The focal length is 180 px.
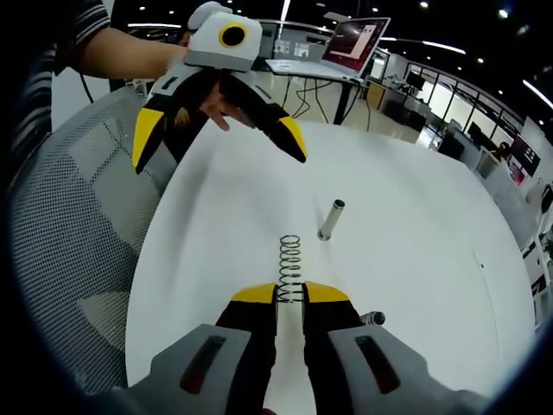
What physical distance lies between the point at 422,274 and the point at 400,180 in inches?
8.76

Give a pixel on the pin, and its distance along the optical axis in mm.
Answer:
(331, 219), 192 mm

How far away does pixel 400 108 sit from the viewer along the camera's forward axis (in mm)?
3501

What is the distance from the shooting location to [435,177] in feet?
1.298

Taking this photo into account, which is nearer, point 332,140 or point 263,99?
point 263,99

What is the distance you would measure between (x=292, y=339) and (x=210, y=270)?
105mm

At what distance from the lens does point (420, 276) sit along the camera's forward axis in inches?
7.27

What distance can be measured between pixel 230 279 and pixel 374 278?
160 millimetres

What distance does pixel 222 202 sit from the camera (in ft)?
0.767

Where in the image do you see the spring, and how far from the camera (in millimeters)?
(290, 259), 189 millimeters

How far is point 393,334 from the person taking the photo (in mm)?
133

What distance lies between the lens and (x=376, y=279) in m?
0.181

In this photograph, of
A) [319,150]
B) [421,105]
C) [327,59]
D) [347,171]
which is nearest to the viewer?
[347,171]

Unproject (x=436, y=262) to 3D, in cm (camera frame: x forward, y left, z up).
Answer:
(20.1, -23.9, -9.0)

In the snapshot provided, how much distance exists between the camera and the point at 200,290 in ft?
0.498

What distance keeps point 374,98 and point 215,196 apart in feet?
16.665

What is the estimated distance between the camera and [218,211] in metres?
0.223

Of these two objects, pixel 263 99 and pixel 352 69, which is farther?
pixel 352 69

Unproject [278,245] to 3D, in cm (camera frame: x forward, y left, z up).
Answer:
(20.1, 0.6, -4.5)
